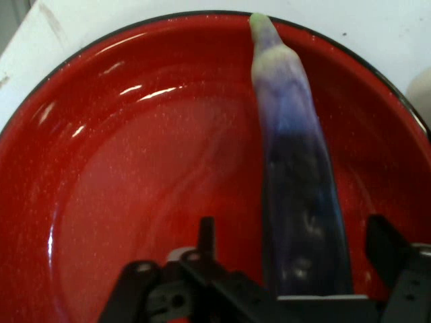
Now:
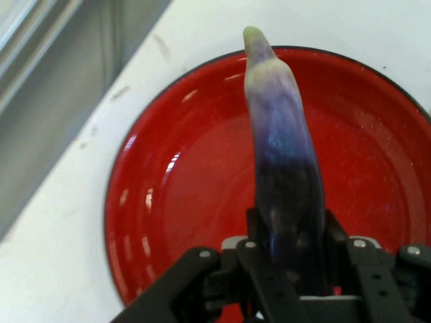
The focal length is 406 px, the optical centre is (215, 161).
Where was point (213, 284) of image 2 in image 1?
moved
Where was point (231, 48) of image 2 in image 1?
[145, 17]
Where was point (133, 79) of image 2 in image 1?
[13, 66]
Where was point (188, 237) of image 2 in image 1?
[98, 280]
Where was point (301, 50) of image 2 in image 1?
[232, 17]
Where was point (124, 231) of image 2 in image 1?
[4, 281]
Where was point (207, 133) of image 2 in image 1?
[115, 136]
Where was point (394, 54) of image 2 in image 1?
[358, 17]
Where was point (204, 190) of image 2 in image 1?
[116, 213]
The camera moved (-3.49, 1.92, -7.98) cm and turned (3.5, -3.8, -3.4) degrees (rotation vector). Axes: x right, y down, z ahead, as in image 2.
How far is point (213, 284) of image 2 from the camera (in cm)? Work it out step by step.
Match in image 1: it moved, so can't triangulate
Estimated depth ≈ 12.9 cm
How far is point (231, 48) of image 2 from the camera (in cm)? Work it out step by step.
Match in image 1: (145, 17)
Lens distortion: small
With the camera's turn undone = (145, 17) rotated by (-3.5, 3.8, 3.4) degrees = (181, 42)
Disparity in x = 181 - 231 = -50 px
Pixels from centre = 181 - 215 = -34 px
Depth = (focal length * move right - pixels from centre * move ahead) / disparity = (406 * (-3.49) - (-34) * (-7.98)) / (-50) = (-1416.94 - 271.32) / (-50) = -1688.26 / (-50) = 33.8 cm
